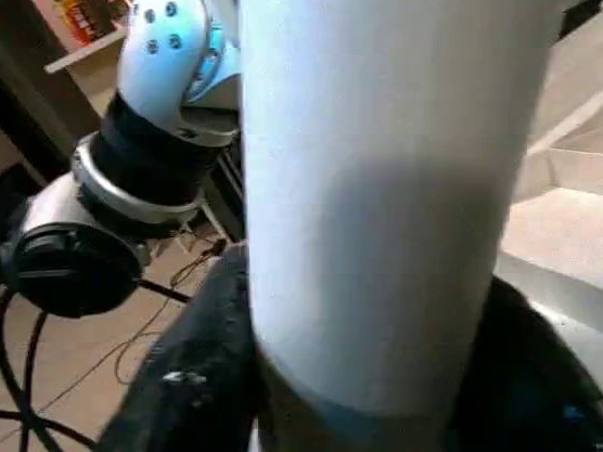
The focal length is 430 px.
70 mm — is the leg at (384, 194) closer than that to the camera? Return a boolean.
True

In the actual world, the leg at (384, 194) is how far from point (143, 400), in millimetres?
My estimate is 44 mm.

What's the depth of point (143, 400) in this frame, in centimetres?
Roughly 6.1 cm.

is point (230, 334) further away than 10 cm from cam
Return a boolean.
False

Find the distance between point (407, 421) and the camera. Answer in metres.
Roughly 0.073 m from the viewpoint.

